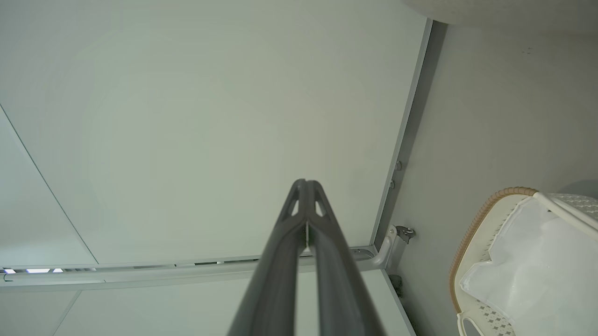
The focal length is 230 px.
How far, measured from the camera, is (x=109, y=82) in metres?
0.57

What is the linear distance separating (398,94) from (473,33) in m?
0.22

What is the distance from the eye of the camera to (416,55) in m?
0.64

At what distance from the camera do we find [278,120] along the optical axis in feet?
2.29

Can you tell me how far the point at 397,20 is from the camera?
587 millimetres

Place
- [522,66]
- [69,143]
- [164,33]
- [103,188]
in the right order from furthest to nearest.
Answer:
[103,188], [69,143], [164,33], [522,66]

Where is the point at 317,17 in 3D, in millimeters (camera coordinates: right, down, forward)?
(49, -378, 574)

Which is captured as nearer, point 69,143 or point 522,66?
point 522,66

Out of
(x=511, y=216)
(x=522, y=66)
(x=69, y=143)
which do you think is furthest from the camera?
(x=69, y=143)

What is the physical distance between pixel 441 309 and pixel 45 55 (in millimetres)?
1273

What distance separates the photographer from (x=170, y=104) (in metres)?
0.61

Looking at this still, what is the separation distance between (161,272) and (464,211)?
0.95m

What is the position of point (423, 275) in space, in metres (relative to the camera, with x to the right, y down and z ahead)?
(0.422, 0.368, 0.768)

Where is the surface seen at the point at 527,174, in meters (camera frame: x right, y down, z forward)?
(0.449, 0.015, 0.434)

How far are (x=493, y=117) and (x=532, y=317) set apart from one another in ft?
1.30

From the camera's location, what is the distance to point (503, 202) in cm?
35.6

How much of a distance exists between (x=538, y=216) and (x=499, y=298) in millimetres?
181

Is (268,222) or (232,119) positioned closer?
(232,119)

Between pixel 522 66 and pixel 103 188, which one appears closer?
pixel 522 66

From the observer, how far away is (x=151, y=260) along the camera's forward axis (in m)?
0.90

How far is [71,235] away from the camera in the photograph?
719 millimetres

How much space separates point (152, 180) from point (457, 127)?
35.74 inches

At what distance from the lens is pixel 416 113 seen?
78.3 centimetres
